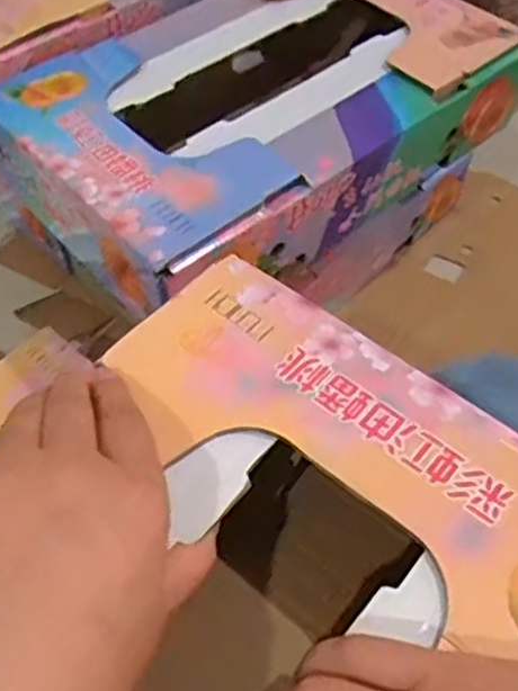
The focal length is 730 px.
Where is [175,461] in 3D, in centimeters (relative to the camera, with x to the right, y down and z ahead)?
(-3.5, 4.9, 30.4)

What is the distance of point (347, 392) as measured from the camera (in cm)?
32.9

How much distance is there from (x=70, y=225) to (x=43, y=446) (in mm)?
331

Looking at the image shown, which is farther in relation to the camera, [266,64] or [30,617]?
[266,64]

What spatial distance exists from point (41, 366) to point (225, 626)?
358 millimetres

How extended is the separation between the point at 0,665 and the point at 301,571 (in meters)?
0.20

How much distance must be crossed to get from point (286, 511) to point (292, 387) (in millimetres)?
89

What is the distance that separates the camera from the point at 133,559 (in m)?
0.24

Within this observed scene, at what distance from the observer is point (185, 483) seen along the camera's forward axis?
0.30m

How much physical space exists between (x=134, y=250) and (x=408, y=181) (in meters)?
0.27

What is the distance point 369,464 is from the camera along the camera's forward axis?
0.31m

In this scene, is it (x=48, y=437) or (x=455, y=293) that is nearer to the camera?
(x=48, y=437)

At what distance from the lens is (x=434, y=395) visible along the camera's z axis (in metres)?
0.33

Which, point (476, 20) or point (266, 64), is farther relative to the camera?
point (266, 64)

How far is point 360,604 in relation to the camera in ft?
0.90

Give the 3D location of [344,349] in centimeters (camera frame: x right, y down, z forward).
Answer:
(4.0, 0.2, 34.4)

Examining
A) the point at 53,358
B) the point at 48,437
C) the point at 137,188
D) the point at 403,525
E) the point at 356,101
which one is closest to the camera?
the point at 48,437

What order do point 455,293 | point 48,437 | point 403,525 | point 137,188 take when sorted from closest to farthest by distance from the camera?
point 48,437, point 403,525, point 137,188, point 455,293

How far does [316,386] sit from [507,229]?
2.077ft

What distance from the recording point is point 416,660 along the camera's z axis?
246 mm

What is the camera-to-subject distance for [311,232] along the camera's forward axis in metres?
0.55

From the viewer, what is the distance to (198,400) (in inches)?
12.70

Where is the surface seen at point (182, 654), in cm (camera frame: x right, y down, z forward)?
(-3.6, 14.4, 34.4)
